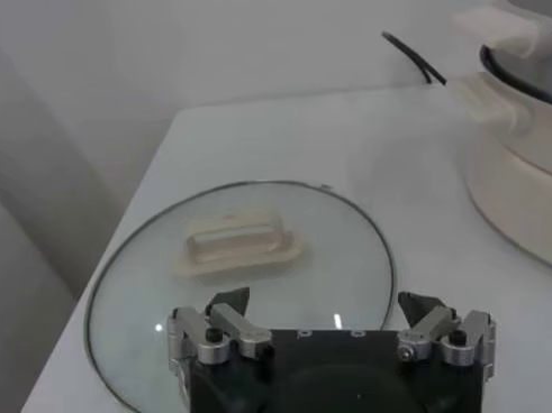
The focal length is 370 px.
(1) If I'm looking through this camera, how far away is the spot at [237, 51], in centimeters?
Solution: That's 61.9 cm.
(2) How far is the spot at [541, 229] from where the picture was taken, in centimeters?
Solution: Depth: 31.1 cm.
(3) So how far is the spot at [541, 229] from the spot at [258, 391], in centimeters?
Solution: 30.6 cm
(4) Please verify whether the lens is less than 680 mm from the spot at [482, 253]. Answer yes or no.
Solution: Yes
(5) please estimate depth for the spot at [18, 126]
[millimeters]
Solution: Maybe 693 mm.
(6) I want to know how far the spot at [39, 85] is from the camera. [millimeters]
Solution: It's about 648 mm away.
